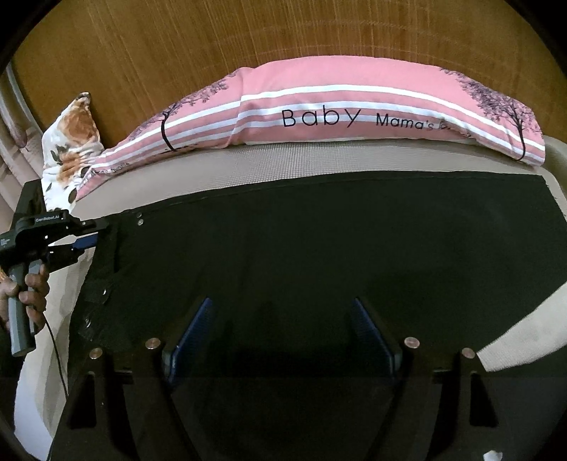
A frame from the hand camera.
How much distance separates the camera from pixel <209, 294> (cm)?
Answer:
17.5 cm
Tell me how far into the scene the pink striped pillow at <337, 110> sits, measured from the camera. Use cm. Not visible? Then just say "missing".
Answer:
22.1 cm
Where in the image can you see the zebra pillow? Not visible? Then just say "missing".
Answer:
missing
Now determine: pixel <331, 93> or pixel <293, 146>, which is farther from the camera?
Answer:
Pixel <293, 146>
